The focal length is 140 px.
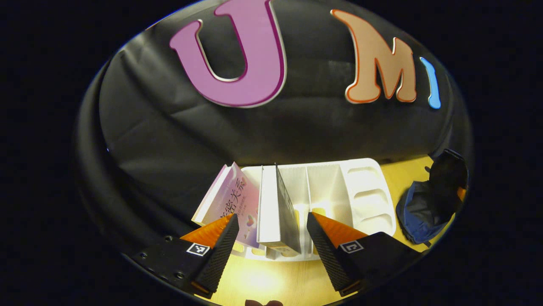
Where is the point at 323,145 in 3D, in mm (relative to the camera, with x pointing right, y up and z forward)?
(166, 36, 415)

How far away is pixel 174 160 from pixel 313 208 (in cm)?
55.2

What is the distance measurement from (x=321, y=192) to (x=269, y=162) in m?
0.239

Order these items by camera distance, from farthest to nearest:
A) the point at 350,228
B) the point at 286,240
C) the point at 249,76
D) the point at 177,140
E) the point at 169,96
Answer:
1. the point at 177,140
2. the point at 169,96
3. the point at 249,76
4. the point at 286,240
5. the point at 350,228

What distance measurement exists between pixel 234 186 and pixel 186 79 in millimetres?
350

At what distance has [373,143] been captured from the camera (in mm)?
386

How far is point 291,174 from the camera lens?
344mm

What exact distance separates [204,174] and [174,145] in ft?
0.690

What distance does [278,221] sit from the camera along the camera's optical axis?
14.8 centimetres

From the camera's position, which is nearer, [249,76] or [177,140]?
[249,76]

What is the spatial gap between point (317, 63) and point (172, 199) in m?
0.751

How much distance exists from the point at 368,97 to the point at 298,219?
462mm

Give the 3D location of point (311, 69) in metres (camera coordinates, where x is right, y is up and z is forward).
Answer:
(0.089, 0.217, 0.237)

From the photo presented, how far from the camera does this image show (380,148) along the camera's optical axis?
1.329 feet

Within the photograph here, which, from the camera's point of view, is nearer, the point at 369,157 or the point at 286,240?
the point at 286,240

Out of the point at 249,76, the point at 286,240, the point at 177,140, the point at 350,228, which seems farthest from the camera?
the point at 177,140

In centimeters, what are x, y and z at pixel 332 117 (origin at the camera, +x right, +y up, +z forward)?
(16.4, 11.6, 32.6)

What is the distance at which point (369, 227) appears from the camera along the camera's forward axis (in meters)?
0.187

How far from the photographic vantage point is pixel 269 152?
18.47 inches

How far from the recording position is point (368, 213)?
0.692 feet

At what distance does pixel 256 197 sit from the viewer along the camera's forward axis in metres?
0.326

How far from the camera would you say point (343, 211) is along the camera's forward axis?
26.9cm
